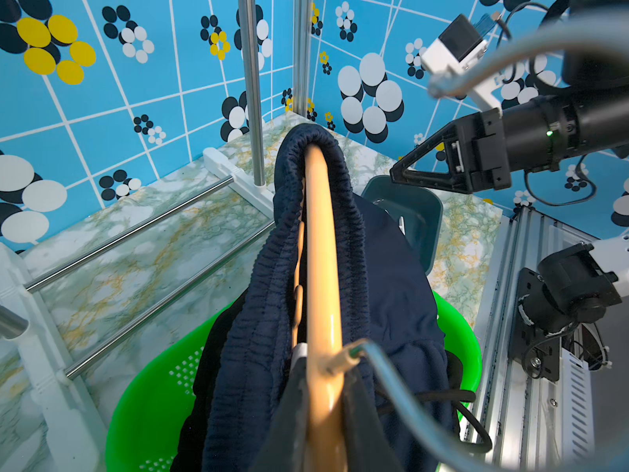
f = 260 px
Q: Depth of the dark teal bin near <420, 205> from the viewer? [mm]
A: 594
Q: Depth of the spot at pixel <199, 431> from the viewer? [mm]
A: 323
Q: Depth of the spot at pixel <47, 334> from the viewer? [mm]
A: 368
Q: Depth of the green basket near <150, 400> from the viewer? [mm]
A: 293
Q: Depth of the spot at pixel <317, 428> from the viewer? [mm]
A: 76
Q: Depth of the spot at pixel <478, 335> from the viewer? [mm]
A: 454
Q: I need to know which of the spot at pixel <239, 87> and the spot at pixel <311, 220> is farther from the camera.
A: spot at pixel <239, 87>
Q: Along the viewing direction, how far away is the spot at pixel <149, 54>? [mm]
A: 486
